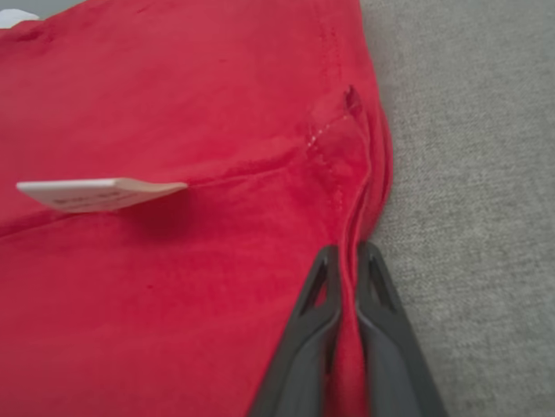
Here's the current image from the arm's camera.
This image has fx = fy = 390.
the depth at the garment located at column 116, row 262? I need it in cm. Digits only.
12.8
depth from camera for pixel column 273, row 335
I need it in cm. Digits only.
9.3
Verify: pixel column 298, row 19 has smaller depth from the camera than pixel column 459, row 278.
no
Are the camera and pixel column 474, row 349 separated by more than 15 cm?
no
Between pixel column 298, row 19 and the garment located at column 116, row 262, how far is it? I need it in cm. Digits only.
11.0
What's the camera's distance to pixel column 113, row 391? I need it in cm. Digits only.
10.4
